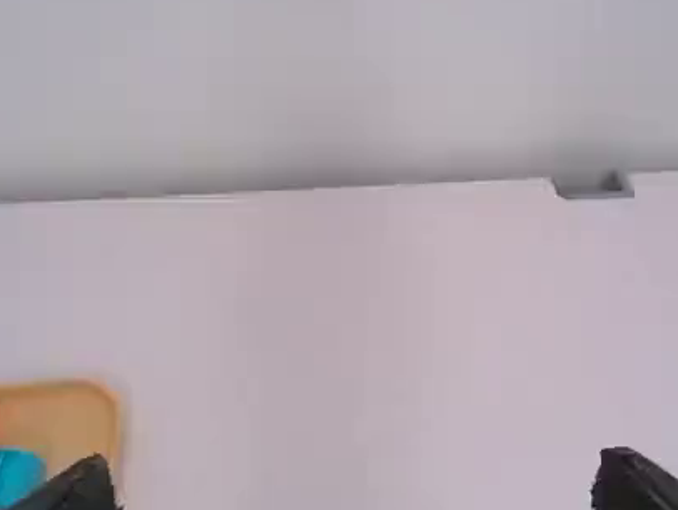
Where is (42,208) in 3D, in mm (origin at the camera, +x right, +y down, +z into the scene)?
(-241, -38, 534)

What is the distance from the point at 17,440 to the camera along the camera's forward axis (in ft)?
1.26

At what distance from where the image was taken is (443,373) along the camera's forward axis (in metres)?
0.41

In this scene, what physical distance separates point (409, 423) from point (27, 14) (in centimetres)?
38.1

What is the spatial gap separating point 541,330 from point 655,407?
84mm

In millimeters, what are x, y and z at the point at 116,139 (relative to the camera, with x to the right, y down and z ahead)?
(-181, -94, 533)

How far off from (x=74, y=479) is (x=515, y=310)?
1.310ft

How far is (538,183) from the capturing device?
1.810 ft

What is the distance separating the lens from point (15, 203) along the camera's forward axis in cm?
56.8

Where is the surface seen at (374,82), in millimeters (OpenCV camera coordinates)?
(28, -136, 513)

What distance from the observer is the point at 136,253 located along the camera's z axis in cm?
49.5

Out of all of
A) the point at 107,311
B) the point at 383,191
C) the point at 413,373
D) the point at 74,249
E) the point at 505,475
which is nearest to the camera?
the point at 505,475

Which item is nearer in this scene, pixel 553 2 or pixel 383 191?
pixel 553 2

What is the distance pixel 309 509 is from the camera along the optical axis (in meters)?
0.35

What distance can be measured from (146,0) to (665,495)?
0.47m

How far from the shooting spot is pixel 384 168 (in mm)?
570

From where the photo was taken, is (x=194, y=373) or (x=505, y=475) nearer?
(x=505, y=475)

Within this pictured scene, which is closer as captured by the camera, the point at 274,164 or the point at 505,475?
the point at 505,475

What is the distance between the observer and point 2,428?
389 millimetres

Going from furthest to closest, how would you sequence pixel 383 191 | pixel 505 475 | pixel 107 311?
pixel 383 191
pixel 107 311
pixel 505 475

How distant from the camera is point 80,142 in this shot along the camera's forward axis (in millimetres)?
533

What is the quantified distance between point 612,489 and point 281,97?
1.516 feet

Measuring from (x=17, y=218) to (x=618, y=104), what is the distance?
50.2 centimetres
